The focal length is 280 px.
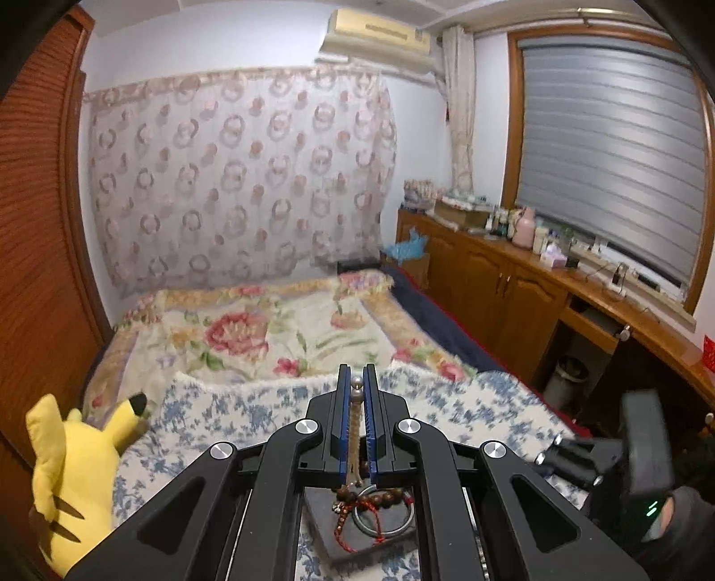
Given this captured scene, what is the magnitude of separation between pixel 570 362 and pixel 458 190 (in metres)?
1.470

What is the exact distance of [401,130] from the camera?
186.9cm

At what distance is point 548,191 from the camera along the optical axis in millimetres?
1389

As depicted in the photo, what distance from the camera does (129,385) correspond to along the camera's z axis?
0.610 meters

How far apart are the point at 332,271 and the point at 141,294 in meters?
1.570

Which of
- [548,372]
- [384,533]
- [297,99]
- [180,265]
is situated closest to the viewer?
[384,533]

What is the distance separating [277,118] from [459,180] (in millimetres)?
1413

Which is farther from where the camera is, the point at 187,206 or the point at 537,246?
the point at 187,206

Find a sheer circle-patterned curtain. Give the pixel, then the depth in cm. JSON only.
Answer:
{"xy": [236, 178], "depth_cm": 159.3}

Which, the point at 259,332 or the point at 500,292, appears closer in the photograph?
the point at 259,332

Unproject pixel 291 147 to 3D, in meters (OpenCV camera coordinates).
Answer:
(-0.455, -1.084, 1.642)

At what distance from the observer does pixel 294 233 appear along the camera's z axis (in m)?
1.958

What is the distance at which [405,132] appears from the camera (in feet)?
6.214

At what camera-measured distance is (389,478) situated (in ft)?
0.218

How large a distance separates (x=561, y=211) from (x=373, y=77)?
1647 millimetres

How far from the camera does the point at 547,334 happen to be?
3.797 ft

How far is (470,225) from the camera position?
162.6cm

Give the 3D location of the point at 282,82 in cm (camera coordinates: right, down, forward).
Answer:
(-51.4, -151.5, 137.3)

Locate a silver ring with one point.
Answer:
[384, 525]
